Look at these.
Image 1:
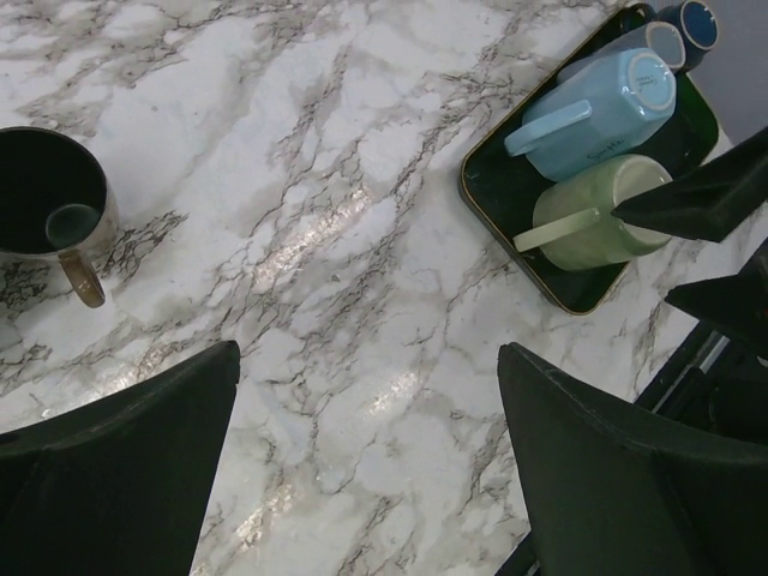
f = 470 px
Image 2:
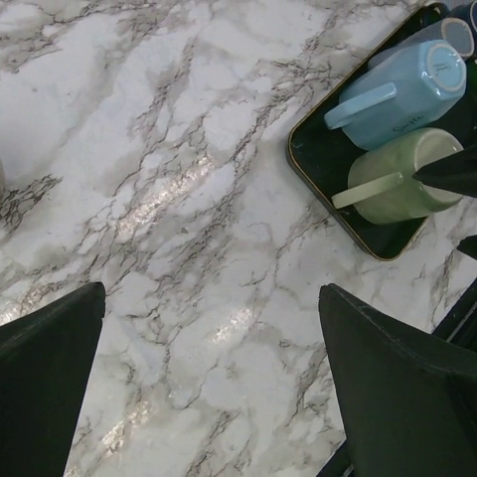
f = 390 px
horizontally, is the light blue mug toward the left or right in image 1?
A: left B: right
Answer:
B: right
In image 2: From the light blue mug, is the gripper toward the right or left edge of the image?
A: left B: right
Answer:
A: left
